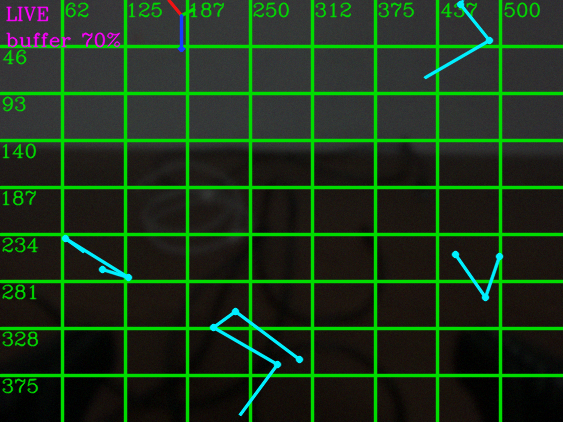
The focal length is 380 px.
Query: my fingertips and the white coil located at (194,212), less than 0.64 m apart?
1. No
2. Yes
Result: 2
